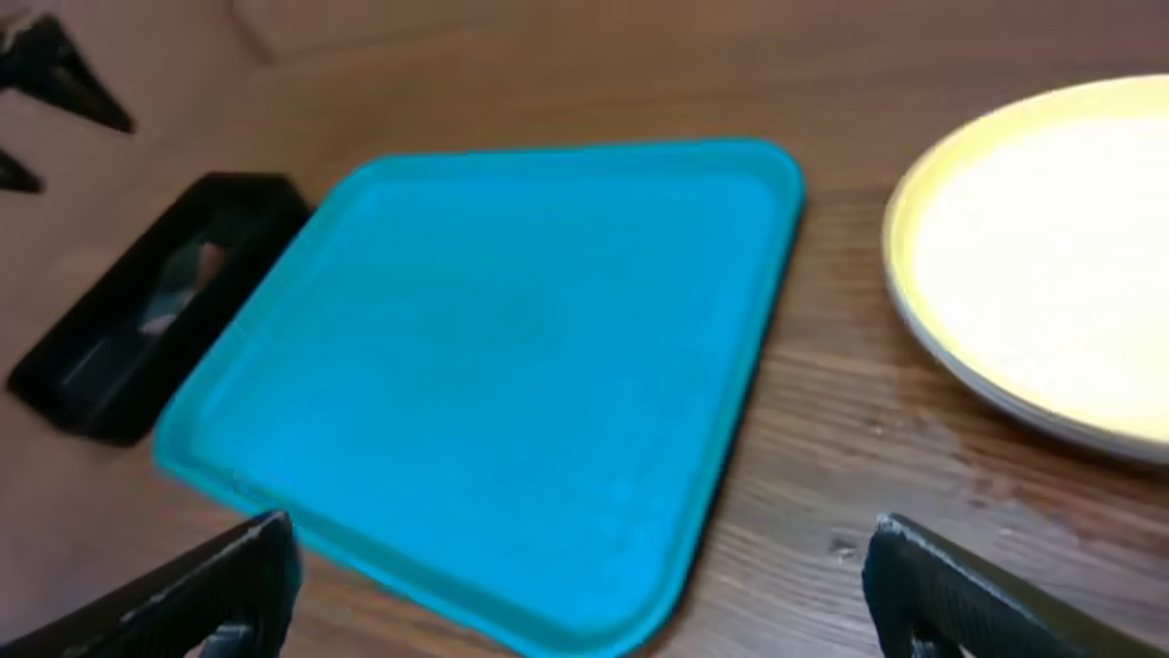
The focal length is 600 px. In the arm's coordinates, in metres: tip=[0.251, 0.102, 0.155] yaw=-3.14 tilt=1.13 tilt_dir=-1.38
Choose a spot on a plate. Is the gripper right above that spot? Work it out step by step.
Plate: at (1042, 258)
Where the gripper would land: below the image
Error right in the image ≈ 0.156 m
Error up in the image ≈ 0.155 m
Image right, in the arm's axes = (cos(yaw), sin(yaw)) = (cos(-3.14), sin(-3.14)) = (-1.000, -0.002)
Image up, in the arm's axes = (-sin(yaw), cos(yaw)) = (0.002, -1.000)
Move = error right × image right + error up × image up = 0.156 × (-1.000, -0.002) + 0.155 × (0.002, -1.000) = (-0.156, -0.155) m
Goal = tip + move = (0.251, 0.102) + (-0.156, -0.155) = (0.095, -0.053) m
Length of the move = √((-0.156)² + (-0.155)²) = 0.220 m
Lined up (within 0.02 m)? 0.220 ≥ 0.02, so no
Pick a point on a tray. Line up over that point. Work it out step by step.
Tray: at (495, 368)
Where the gripper would land: below the image
Error right in the image ≈ -0.119 m
Error up in the image ≈ 0.166 m
Image right, in the arm's axes = (cos(yaw), sin(yaw)) = (cos(-3.14), sin(-3.14)) = (-1.000, -0.002)
Image up, in the arm's axes = (-sin(yaw), cos(yaw)) = (0.002, -1.000)
Move = error right × image right + error up × image up = -0.119 × (-1.000, -0.002) + 0.166 × (0.002, -1.000) = (0.119, -0.166) m
Goal = tip + move = (0.251, 0.102) + (0.119, -0.166) = (0.370, -0.064) m
Length of the move = √(0.119² + (-0.166)²) = 0.204 m
Lined up before moving (within 0.02 m)? 0.204 ≥ 0.02, so no
